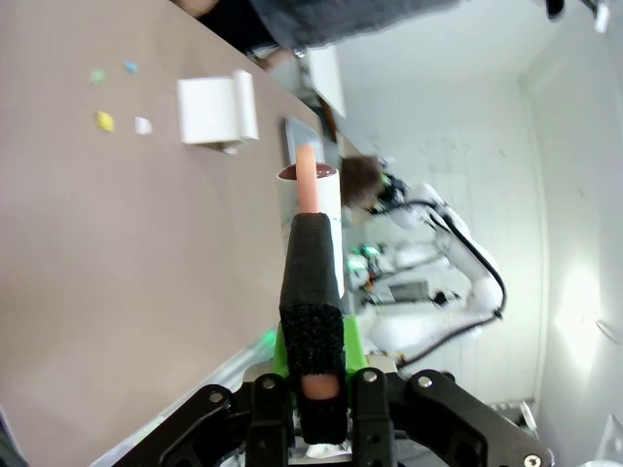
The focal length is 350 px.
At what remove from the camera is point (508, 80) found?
10.778ft

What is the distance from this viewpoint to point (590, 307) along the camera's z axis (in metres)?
2.414

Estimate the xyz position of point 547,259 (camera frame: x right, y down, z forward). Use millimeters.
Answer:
(2652, 88, 3483)

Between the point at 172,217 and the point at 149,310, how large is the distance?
5.32 inches

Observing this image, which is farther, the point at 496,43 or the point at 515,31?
the point at 496,43

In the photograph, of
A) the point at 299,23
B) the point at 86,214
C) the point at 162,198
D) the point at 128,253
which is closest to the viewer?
the point at 86,214

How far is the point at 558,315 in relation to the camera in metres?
3.197

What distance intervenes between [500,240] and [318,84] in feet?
10.462

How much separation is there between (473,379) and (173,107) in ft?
15.191

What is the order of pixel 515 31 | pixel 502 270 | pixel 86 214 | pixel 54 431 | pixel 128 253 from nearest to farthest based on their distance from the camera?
pixel 54 431
pixel 86 214
pixel 128 253
pixel 515 31
pixel 502 270

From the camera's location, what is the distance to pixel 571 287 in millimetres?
2817

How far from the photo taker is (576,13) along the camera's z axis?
1.659m

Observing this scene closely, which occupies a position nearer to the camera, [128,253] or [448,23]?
[128,253]

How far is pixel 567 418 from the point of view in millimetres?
2749

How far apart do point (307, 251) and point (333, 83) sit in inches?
71.47

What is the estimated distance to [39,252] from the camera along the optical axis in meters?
0.255

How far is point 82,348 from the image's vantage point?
0.961 feet

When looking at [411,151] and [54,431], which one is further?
[411,151]

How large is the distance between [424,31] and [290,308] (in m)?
3.386

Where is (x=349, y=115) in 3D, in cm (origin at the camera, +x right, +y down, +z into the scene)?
(39.1, -169.0, 412.3)

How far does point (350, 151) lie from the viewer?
2649 mm

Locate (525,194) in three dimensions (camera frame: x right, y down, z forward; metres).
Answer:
(2.379, -0.663, 3.537)

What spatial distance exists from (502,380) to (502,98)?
349.0cm
